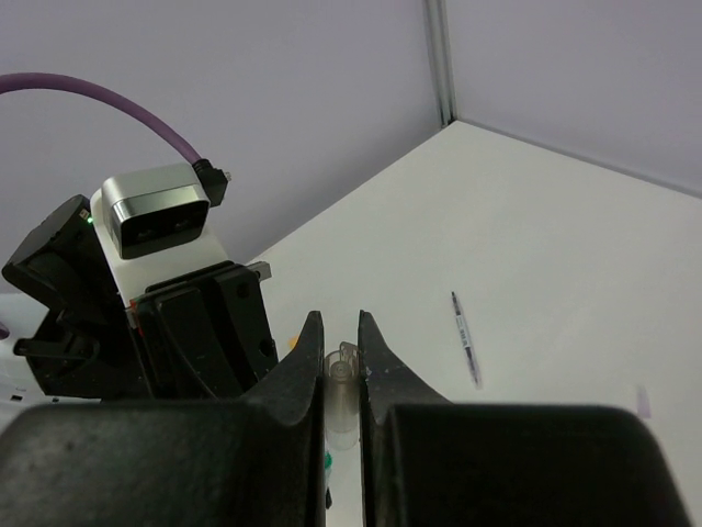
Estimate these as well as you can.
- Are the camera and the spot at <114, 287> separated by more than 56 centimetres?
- no
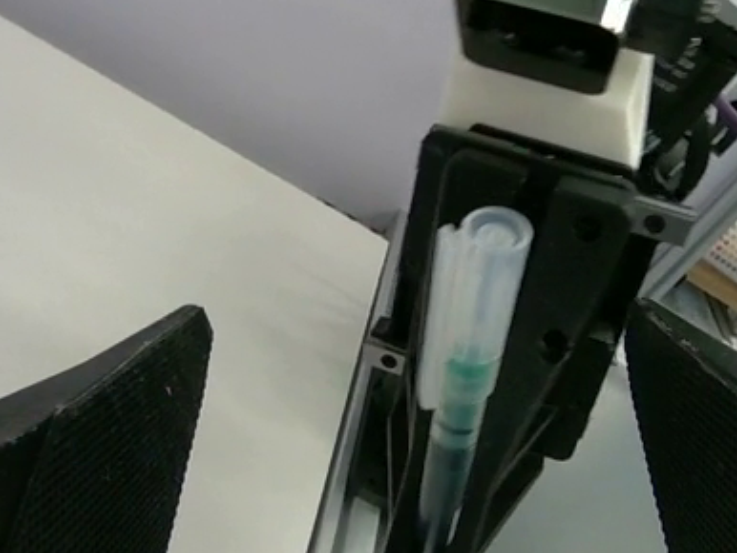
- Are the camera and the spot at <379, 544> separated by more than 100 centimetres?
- no
